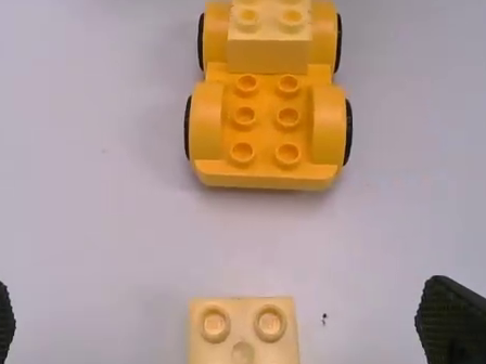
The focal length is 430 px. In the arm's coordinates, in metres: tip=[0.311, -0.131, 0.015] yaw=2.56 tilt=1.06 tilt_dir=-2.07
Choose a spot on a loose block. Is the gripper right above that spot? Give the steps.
Loose block: at (244, 350)
Where the gripper would land: (232, 331)
Offset right in the picture ≈ 0.003 m
Offset up in the picture ≈ -0.005 m
Picture right, in the arm's axes = (cos(yaw), sin(yaw)) = (cos(2.56), sin(2.56)) = (-0.836, 0.549)
Picture up, in the arm's axes = (-sin(yaw), cos(yaw)) = (-0.549, -0.836)
Move = offset right · picture right + offset up · picture up = 0.003 · (-0.836, 0.549) + (-0.005) · (-0.549, -0.836) = (0.000, 0.006) m
Goal = tip + move = (0.311, -0.131) + (0.000, 0.006) = (0.311, -0.125) m
Distance to move = √(0.000² + 0.006²) = 0.006 m
Lined up (within 0.02 m)? 0.006 < 0.02, so yes
